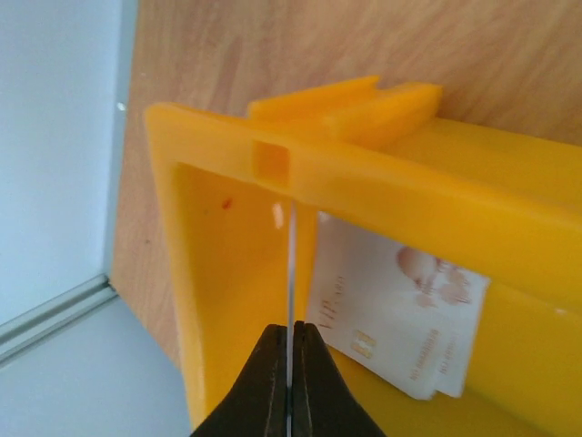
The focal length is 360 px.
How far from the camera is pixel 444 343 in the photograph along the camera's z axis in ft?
0.38

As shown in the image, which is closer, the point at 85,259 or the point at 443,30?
the point at 443,30

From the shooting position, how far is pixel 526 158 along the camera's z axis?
8.0cm

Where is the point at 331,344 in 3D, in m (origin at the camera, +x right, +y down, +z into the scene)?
(0.018, 0.054, 0.148)

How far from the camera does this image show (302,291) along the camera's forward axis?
14.1cm

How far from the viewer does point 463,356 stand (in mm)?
116

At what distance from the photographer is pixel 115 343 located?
414 mm

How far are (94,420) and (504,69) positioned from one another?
1.463 ft

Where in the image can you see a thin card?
(291, 264)

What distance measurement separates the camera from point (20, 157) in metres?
0.23

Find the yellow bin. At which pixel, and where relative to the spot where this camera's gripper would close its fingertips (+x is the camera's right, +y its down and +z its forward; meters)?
[227,273], offset (-0.017, -0.018, 0.001)

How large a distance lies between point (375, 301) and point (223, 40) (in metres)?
0.12

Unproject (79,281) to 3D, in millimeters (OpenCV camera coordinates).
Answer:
(-238, 75, 403)

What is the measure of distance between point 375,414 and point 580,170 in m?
0.10

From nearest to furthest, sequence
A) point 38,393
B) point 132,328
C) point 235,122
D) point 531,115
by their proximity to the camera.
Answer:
point 235,122, point 531,115, point 38,393, point 132,328

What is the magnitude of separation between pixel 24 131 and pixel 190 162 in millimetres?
211

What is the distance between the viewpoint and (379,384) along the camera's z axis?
0.14 meters

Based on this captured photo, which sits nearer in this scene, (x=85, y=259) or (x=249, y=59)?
(x=249, y=59)

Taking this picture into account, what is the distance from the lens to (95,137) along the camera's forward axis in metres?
0.27
